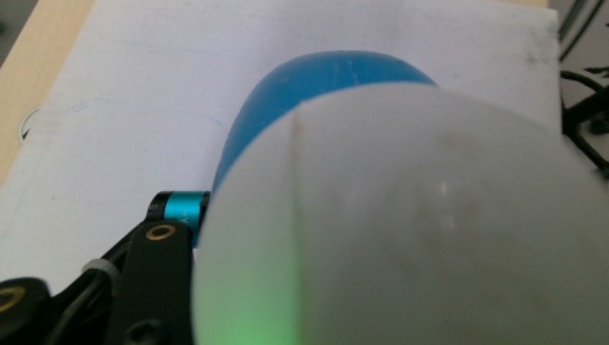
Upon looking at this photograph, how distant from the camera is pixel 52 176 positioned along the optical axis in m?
0.29

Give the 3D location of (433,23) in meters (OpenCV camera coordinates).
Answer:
(0.134, -0.156, 0.324)

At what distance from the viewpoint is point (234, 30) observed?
33.0 centimetres

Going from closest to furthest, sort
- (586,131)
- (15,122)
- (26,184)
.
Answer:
(26,184) → (15,122) → (586,131)

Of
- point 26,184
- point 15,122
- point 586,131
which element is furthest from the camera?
point 586,131

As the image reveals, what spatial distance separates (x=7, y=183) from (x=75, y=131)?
74 millimetres

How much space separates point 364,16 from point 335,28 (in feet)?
0.11

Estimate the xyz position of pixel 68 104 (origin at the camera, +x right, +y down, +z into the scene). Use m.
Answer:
(-0.238, -0.069, 0.311)

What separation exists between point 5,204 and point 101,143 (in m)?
0.10

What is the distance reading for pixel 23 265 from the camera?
26.7 centimetres

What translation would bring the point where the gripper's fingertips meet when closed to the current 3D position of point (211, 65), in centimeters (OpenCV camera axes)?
(-10.5, -11.7, 20.5)

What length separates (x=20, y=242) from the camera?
0.894 ft

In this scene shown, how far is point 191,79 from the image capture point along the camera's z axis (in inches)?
12.37

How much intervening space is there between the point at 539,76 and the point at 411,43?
127 mm

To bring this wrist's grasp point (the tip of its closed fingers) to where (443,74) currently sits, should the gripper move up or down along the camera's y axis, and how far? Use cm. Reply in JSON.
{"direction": "up", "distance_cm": 10.5}

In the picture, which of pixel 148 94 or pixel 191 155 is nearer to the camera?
pixel 191 155

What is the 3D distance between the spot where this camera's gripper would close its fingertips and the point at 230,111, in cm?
21.6

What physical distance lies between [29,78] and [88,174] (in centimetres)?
13.7

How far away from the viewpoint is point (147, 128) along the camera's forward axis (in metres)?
0.30

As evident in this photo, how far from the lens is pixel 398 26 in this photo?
324 millimetres

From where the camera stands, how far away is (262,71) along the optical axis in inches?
12.36

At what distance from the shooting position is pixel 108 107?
0.31 m

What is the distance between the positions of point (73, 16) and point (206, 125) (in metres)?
0.21

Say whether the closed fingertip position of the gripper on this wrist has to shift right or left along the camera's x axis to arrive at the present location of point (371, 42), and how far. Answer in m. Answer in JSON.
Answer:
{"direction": "right", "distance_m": 0.059}

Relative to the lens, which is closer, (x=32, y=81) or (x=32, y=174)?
(x=32, y=174)

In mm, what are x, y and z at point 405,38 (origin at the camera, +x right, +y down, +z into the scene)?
(104, -138, 320)

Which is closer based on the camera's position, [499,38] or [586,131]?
[499,38]
